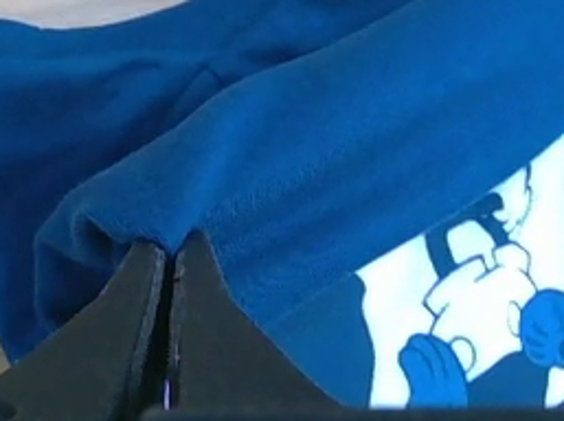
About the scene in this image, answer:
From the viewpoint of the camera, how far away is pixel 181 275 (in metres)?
0.12

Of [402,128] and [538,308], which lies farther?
[538,308]

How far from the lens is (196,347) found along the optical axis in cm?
9.3

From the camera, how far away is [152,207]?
0.461 ft

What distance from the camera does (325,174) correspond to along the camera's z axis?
160mm

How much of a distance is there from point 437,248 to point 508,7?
2.58 inches

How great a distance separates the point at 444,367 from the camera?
0.731ft

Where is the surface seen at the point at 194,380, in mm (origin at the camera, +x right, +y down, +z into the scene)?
(-9, 16, 84)

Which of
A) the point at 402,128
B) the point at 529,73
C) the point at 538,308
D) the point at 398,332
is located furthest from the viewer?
the point at 538,308

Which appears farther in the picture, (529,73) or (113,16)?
(113,16)

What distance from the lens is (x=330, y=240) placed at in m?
0.17

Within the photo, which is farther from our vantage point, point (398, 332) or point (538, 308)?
point (538, 308)

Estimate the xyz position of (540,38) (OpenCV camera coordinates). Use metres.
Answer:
(0.057, -0.038, 0.193)

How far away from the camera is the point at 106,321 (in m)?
0.10

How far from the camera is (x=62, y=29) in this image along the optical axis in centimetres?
23.6

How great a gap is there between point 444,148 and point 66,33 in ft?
0.38

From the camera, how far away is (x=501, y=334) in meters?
0.23

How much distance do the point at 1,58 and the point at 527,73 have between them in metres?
0.13

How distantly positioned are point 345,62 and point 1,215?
0.335 ft

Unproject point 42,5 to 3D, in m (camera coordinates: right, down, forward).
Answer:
(-0.067, -0.057, 0.233)

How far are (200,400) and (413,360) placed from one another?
14.6 cm

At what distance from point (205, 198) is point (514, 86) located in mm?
79

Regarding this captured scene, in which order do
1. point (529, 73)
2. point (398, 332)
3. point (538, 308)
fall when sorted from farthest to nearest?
point (538, 308) > point (398, 332) > point (529, 73)
